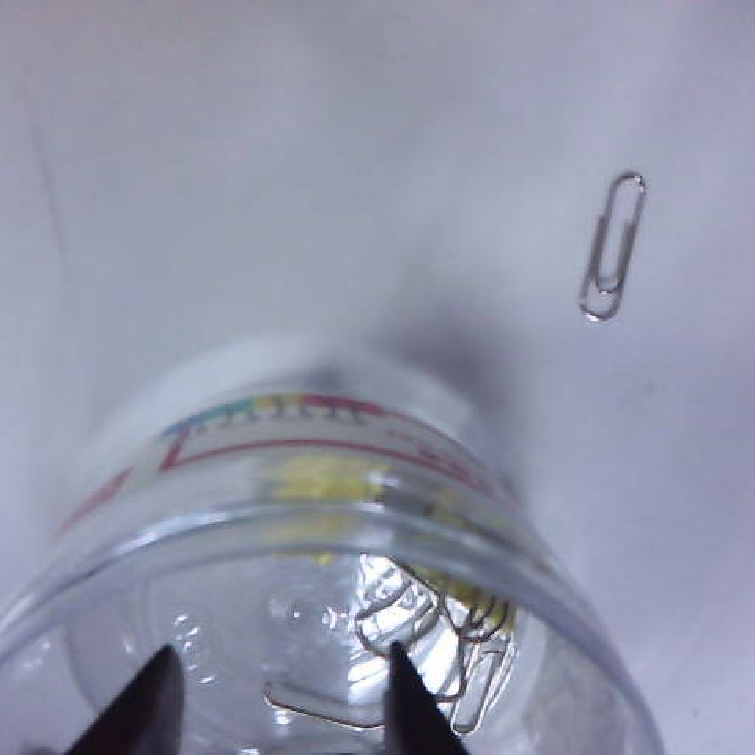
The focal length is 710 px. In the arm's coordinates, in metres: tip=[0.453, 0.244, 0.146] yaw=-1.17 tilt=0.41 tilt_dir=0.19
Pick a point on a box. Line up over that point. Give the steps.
Box: at (318, 527)
Going straight down, the gripper lands at: (293, 524)
Gap right in the image ~ 0.005 m
Gap up in the image ~ -0.001 m
Image right, in the arm's axes = (cos(yaw), sin(yaw)) = (cos(-1.17), sin(-1.17)) = (0.390, -0.921)
Image up, in the arm's axes = (-sin(yaw), cos(yaw)) = (0.921, 0.390)
Move = gap right * image right + gap up * image up = 0.005 * (0.390, -0.921) + (-0.001) * (0.921, 0.390) = (0.001, -0.005) m
Target = tip + move = (0.453, 0.244) + (0.001, -0.005) = (0.454, 0.239) m
Distance to move = sqrt(0.001**2 + (-0.005)**2) = 0.005 m
Lined up already (within 0.02 m)? 0.005 < 0.02, so yes
